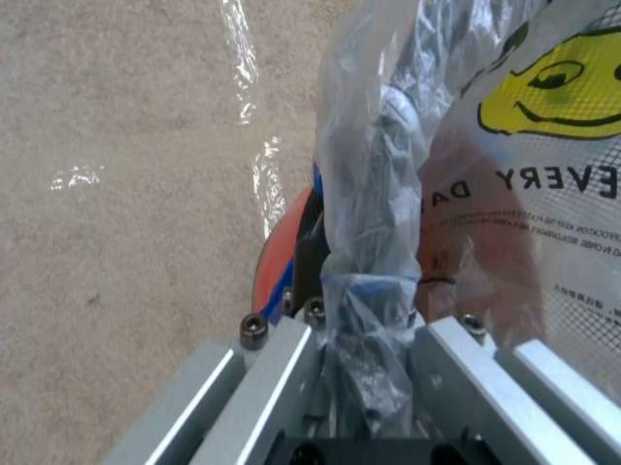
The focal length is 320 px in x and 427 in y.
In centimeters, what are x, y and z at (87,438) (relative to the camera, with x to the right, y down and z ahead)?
(-24.0, 16.5, 33.4)

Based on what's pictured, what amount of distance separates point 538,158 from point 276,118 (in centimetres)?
37.0

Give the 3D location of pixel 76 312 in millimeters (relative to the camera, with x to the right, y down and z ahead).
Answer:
(-263, 68, 350)

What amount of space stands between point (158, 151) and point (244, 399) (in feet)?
1.328

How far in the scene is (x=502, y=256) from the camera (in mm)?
207

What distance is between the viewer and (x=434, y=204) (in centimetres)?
22.1

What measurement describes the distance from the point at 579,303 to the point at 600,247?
2.6cm

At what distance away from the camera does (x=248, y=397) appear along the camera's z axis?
70 mm

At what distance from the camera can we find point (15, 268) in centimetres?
33.8

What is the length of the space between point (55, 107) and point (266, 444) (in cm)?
45.8

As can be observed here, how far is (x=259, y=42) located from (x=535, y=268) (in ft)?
1.457

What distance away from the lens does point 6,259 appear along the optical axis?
337mm

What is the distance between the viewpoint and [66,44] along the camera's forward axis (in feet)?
1.298

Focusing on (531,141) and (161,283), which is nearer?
(531,141)

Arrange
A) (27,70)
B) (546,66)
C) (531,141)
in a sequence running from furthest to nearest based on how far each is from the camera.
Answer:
1. (27,70)
2. (531,141)
3. (546,66)

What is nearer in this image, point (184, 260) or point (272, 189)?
point (184, 260)

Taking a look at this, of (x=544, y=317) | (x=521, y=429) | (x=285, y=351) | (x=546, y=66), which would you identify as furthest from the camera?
(x=544, y=317)

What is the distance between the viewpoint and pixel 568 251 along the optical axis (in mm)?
178

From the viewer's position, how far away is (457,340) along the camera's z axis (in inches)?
3.23

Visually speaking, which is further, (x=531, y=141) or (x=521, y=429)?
(x=531, y=141)

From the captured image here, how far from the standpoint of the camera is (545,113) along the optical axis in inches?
6.24

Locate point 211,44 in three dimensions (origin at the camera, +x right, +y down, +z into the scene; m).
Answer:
(-0.148, -0.209, 0.466)

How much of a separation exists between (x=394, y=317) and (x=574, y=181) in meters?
0.144
